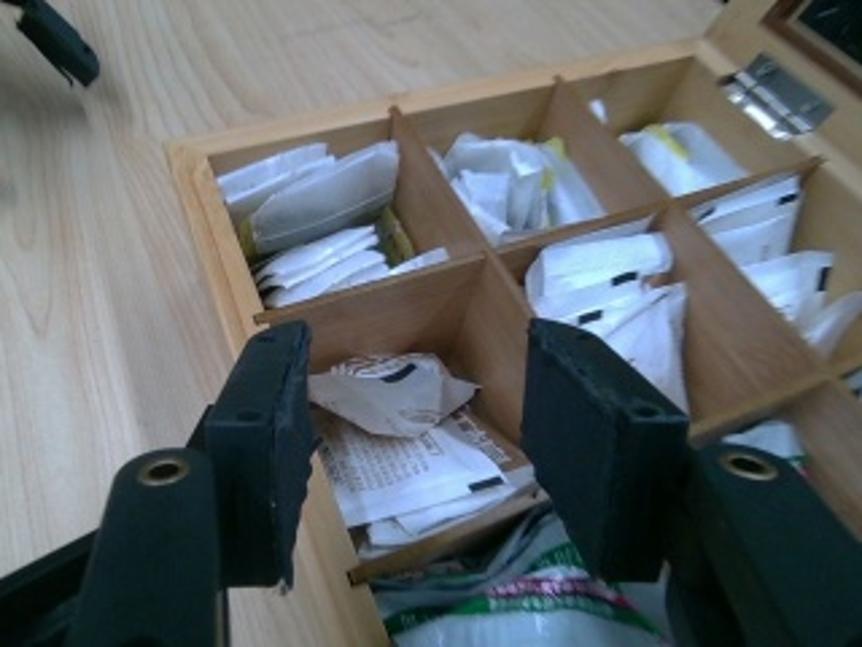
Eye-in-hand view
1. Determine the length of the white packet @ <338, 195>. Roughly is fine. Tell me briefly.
around 57 mm
